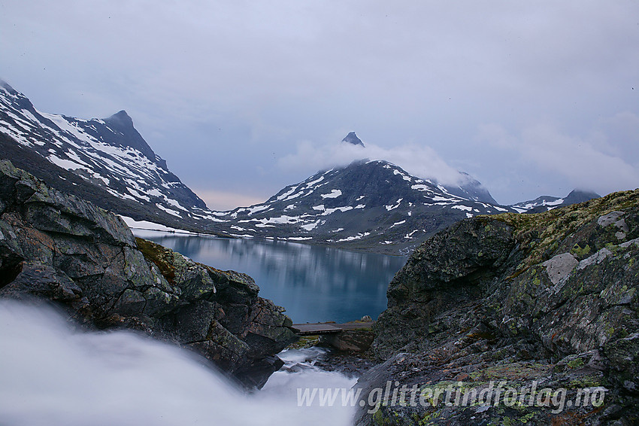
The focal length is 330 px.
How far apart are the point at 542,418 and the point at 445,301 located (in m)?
17.4

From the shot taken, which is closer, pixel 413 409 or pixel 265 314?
pixel 413 409

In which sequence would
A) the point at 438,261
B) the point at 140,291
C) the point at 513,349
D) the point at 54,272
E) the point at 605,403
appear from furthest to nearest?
the point at 438,261 → the point at 140,291 → the point at 54,272 → the point at 513,349 → the point at 605,403

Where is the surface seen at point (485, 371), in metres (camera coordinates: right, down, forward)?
(4.58, 4.37, 9.04)

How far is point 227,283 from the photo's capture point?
20875 mm

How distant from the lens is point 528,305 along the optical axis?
35.8 feet

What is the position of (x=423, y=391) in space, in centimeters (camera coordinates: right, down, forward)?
(294, 501, 923)

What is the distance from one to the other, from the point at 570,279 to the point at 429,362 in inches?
219

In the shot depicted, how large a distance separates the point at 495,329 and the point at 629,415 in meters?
7.82

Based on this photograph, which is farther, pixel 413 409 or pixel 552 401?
pixel 413 409

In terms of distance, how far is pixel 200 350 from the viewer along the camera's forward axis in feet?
57.5

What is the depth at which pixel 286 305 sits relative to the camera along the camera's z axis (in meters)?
63.4

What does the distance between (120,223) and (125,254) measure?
2.18 m

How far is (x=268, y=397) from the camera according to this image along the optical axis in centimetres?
1920

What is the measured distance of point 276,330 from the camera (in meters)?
23.7

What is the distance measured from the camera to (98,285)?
546 inches

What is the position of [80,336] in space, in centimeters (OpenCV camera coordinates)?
(-923, 474, 1262)

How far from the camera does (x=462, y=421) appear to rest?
6.98 metres

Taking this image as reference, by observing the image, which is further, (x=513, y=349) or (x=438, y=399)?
(x=513, y=349)

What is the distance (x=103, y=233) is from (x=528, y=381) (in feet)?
54.7

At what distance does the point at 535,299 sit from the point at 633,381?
18.7ft

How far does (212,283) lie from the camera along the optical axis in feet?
62.0

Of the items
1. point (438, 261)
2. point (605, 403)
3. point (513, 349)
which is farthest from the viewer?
point (438, 261)
